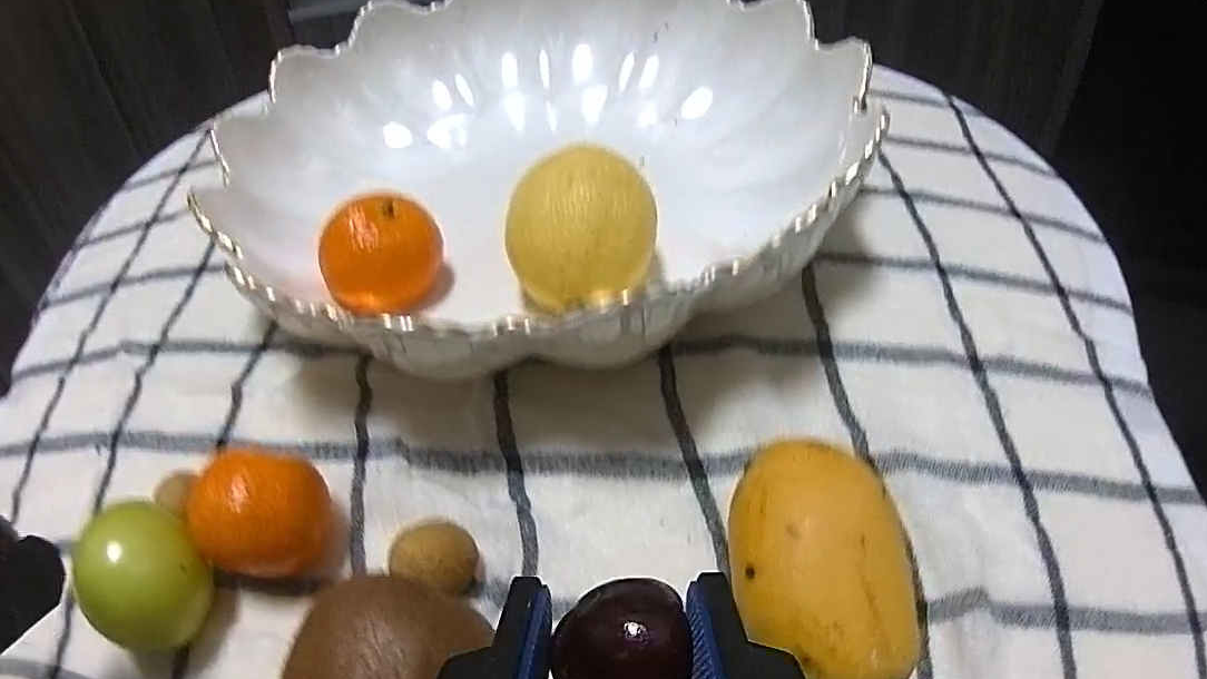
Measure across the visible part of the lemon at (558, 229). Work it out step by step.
Actual span ≈ 5.3 cm
Endpoints: (505, 243), (655, 205)
Span in pixels = √((655 - 505)² + (243 - 205)²) = 155 px
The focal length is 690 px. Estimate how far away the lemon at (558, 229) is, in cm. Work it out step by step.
Depth = focal length · actual span / span in pixels = 690 · 5.3 / 155 = 23.6 cm
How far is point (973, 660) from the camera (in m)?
0.174
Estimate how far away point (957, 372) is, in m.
0.240
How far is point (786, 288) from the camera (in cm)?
26.8
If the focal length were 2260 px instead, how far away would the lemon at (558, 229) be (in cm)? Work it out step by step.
Depth = focal length · actual span / span in pixels = 2260 · 5.3 / 155 = 77.3 cm
